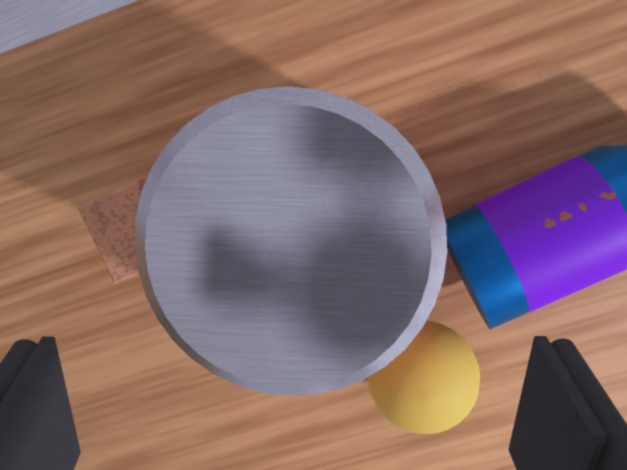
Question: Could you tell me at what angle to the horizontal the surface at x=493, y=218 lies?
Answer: roughly 54 degrees

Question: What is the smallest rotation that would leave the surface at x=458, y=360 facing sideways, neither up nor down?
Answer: roughly 40 degrees

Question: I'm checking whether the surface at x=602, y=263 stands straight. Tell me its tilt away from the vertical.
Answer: roughly 60 degrees

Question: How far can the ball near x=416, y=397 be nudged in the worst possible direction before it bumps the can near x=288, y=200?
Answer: roughly 2.0 cm

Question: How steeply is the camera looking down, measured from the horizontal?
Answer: roughly 80 degrees

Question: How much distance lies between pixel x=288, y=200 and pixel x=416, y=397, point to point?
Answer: roughly 10.9 cm

